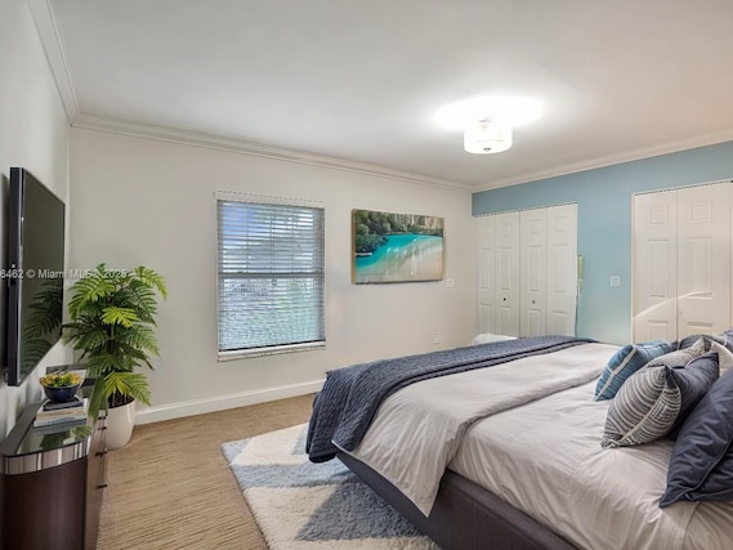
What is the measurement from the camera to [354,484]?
2.36 metres

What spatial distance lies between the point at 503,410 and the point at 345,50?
2059 mm

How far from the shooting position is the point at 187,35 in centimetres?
209

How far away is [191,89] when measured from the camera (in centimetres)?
270

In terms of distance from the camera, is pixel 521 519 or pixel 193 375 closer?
pixel 521 519

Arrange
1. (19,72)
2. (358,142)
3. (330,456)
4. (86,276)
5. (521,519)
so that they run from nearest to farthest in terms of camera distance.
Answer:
1. (521,519)
2. (19,72)
3. (330,456)
4. (86,276)
5. (358,142)

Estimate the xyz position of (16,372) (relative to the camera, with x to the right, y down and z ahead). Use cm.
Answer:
(-125, 35, 145)

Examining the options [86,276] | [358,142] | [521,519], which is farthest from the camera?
[358,142]

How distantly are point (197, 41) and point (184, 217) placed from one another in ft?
5.85

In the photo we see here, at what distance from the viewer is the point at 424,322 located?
5202 millimetres

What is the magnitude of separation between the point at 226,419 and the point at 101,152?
2.46 m

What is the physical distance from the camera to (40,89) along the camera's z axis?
2106mm

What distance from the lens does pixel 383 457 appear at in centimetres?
191

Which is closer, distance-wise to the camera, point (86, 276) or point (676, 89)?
point (676, 89)

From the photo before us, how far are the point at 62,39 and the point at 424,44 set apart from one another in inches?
75.9

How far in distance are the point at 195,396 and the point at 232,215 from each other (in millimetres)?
1704

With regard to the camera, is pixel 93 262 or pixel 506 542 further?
pixel 93 262

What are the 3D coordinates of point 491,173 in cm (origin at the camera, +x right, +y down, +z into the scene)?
(159, -129, 492)

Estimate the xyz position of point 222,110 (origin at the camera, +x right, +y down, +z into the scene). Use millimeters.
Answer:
(-1095, -1256, 3033)

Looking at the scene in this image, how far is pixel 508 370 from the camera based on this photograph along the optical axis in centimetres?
244

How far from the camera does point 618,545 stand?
1.14 metres

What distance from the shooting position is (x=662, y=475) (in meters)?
1.23

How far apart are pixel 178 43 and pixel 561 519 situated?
2794mm
